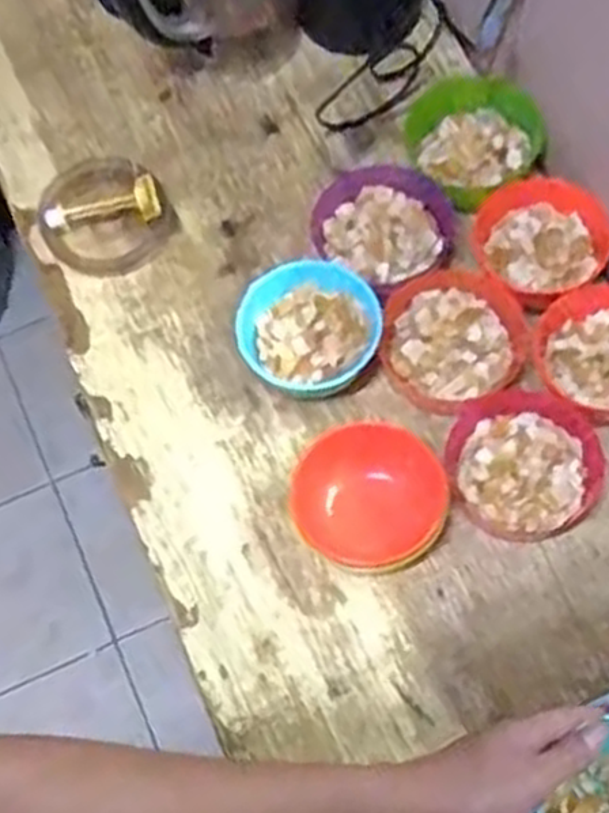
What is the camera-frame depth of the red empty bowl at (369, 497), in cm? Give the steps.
Opposite edges: (288, 497), (451, 497)
Actual size parallel to the image plane ≈ 12.4 cm
Apparent size = 451 - 288 = 163 px
Focal length ≈ 970 px
Depth = focal length × actual size / apparent size = 970 × 12.4 / 163 = 73.8 cm
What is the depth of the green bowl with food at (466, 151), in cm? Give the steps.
Opposite edges: (420, 168), (532, 96)
Actual size parallel to the image plane ≈ 11.6 cm
Apparent size = √((532 - 420)² + (168 - 96)²) = 133 px
Depth = focal length × actual size / apparent size = 970 × 11.6 / 133 = 84.6 cm
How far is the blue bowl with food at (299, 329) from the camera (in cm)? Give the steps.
Opposite edges: (233, 326), (383, 326)
Actual size parallel to the image plane ≈ 12.2 cm
Apparent size = 383 - 233 = 150 px
Depth = focal length × actual size / apparent size = 970 × 12.2 / 150 = 78.9 cm
